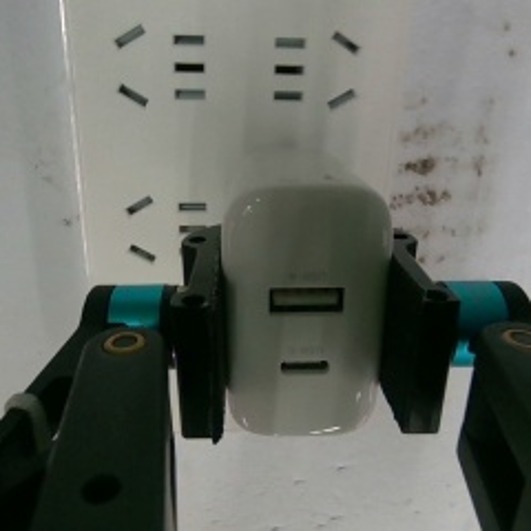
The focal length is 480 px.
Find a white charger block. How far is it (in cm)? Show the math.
Position in the image: (308, 220)
Opposite edges: (226, 293), (383, 293)
Span in the image = 383 - 226 = 157 px
Actual span ≈ 3.1 cm
Distance from the camera = focal length · actual span / span in the image = 480 · 3.1 / 157 = 9.5 cm
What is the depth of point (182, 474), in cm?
19.9
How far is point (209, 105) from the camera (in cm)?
12.4
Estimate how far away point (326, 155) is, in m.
0.131
